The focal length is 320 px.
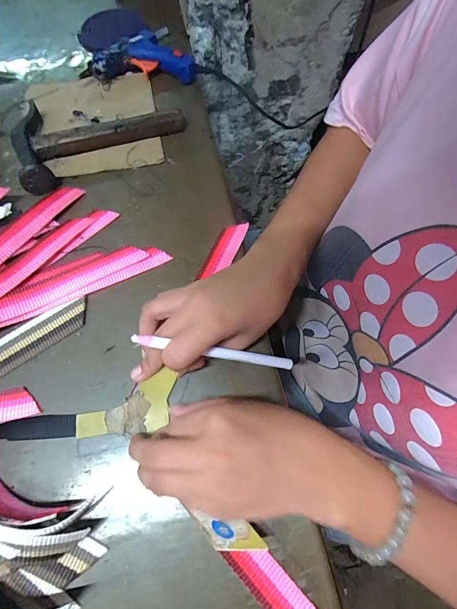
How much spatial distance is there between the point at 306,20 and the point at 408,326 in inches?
15.82

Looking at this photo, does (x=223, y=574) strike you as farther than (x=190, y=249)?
No

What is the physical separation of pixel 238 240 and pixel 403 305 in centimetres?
16.4

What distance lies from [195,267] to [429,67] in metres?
0.227

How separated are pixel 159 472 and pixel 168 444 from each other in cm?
1.6

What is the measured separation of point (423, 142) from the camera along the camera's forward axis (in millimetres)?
187

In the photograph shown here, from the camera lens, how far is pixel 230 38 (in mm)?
408

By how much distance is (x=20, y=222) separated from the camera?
0.313 m

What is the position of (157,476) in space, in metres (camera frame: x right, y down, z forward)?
(-0.043, 0.103, 0.196)

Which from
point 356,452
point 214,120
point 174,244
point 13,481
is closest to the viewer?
point 356,452

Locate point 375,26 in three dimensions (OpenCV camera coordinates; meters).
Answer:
(0.245, -0.466, 0.519)

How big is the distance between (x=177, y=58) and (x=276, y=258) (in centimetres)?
32.0

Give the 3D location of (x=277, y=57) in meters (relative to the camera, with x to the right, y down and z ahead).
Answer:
(0.066, -0.332, 0.416)

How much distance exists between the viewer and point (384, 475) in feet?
0.671

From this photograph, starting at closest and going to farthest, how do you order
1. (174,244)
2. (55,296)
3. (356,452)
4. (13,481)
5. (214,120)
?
1. (356,452)
2. (13,481)
3. (55,296)
4. (174,244)
5. (214,120)

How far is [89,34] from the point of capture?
455mm

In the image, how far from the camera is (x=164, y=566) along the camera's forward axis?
22.8 centimetres

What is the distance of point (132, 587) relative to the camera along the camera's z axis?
0.731 ft

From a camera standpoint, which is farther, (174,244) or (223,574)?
(174,244)

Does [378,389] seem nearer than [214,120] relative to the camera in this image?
Yes

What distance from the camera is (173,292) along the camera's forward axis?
25.6cm

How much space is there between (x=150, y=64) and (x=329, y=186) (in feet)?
0.989

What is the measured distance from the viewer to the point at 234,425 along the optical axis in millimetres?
194
